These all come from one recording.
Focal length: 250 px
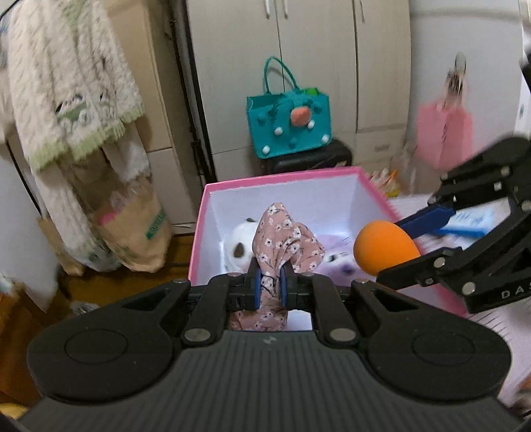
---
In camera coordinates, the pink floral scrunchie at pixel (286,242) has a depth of 0.137 meters.
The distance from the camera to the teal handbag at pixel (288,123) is 0.838 meters.
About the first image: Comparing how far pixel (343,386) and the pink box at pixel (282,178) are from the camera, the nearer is pixel (343,386).
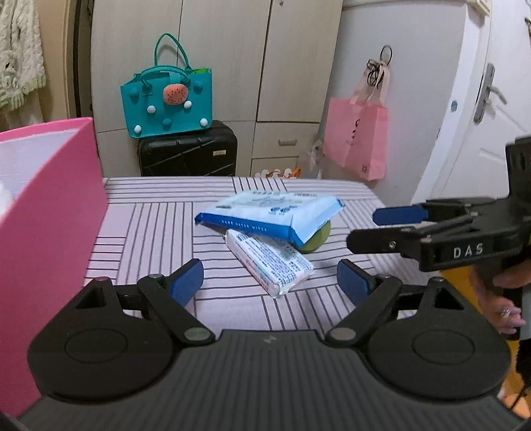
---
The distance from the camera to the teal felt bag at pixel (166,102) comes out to 0.677 meters.
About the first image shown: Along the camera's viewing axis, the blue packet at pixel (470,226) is 0.280 meters out.
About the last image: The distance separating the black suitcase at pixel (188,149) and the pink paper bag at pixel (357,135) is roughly 0.598 meters.
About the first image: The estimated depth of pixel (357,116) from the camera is 1.089 meters.
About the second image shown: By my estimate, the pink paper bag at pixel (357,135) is 0.836 meters from the camera.
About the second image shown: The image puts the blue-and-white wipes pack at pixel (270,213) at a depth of 0.206 meters.
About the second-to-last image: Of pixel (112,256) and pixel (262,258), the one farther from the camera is pixel (112,256).
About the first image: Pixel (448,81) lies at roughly 0.739 meters from the camera.
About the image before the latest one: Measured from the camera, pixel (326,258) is 0.280 meters away.
